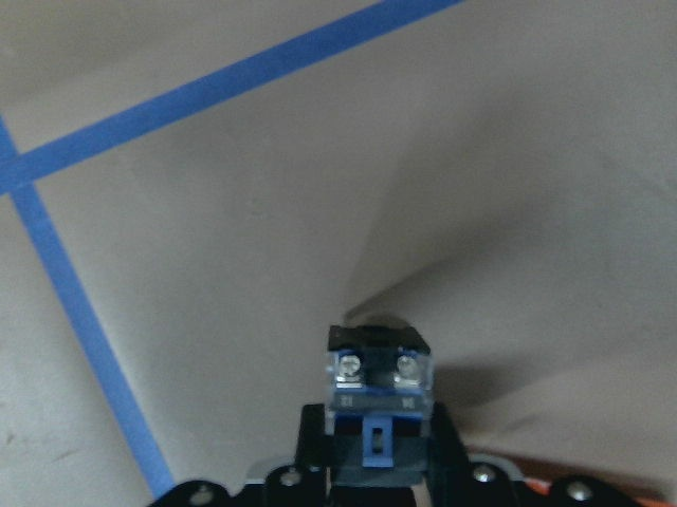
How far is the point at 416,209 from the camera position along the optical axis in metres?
0.17

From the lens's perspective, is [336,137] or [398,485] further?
[336,137]

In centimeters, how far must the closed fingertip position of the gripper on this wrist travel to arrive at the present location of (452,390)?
3.2

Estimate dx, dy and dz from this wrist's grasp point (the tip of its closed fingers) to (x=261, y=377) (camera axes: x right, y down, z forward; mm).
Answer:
(-41, -13, 16)

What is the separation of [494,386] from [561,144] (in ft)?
0.29

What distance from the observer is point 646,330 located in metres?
0.17

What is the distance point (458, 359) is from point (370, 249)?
0.05 m

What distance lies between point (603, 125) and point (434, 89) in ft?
0.19

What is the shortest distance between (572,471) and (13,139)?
23.1cm

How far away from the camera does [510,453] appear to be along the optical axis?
0.581 ft

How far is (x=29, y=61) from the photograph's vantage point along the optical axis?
6.56 inches

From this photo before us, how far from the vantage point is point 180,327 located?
17.5 centimetres

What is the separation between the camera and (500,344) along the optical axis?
173 mm

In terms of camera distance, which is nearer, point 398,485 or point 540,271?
point 398,485

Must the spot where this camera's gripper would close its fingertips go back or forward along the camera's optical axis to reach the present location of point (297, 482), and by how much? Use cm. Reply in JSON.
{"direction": "back", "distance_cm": 5.0}

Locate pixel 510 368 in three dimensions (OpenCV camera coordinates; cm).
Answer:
(5.9, 4.1, 17.4)

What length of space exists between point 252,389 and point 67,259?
0.264ft

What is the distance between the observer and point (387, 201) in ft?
0.55

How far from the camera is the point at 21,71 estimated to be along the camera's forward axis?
0.548 feet

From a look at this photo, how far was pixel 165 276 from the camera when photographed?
173 millimetres

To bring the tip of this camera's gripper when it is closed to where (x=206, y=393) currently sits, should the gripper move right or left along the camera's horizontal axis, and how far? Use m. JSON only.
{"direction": "left", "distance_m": 0.061}

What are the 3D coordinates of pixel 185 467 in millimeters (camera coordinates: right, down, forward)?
(-58, 80, 181)

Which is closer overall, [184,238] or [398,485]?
[398,485]

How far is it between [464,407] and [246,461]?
8.2cm

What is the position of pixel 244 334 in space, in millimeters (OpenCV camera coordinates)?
(-35, 29, 175)
